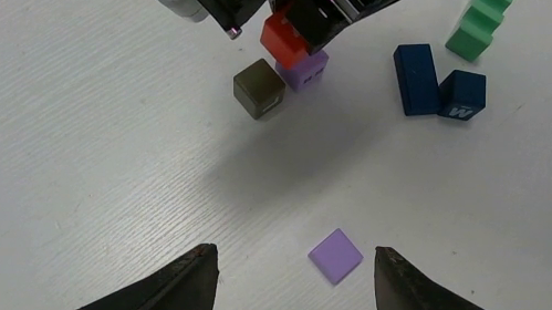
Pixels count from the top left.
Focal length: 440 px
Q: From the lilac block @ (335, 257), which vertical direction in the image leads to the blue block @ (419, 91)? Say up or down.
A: up
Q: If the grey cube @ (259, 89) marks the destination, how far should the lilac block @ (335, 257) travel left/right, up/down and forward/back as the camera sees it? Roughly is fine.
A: 6 centimeters to the left, 13 centimeters up, 0 centimeters back
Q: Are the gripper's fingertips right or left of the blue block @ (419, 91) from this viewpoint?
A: left
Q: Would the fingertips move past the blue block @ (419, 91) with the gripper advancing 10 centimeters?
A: nope
